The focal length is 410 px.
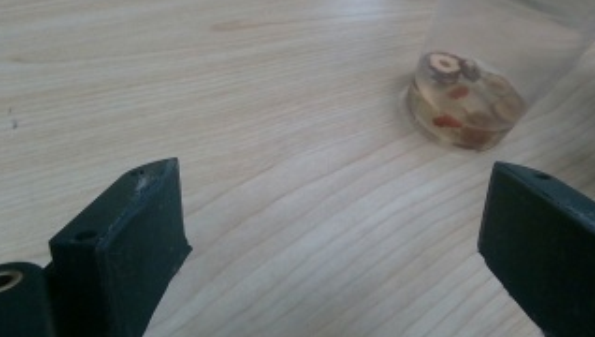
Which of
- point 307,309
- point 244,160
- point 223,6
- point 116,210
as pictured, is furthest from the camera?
point 223,6

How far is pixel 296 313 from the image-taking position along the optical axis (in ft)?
0.419

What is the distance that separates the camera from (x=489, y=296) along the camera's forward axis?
0.142 meters

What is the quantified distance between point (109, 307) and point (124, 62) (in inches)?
5.97

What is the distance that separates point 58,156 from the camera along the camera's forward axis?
5.89 inches

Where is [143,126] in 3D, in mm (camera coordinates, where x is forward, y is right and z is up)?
(165, -63, 17)

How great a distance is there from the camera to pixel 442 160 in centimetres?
17.9

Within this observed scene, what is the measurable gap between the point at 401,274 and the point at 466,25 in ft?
0.314

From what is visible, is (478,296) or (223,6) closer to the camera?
(478,296)

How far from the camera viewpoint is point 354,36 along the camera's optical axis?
0.746ft

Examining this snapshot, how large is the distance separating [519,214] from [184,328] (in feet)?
0.313

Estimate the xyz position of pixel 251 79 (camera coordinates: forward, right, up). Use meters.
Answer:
(0.192, -0.022, 0.042)

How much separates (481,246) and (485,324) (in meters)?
0.057

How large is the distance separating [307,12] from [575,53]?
13.8 cm

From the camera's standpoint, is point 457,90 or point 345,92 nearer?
point 457,90

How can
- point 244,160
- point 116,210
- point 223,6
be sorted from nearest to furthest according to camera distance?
1. point 116,210
2. point 244,160
3. point 223,6

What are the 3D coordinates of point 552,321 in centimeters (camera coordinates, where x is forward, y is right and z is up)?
(7.5, 4.8, -2.8)

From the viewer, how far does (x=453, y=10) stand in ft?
0.510

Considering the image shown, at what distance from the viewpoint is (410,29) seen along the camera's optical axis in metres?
0.242

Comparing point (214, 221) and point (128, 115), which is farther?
point (128, 115)

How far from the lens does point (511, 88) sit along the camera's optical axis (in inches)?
6.31

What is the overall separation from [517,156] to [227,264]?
0.142 metres

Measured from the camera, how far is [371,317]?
0.429 feet
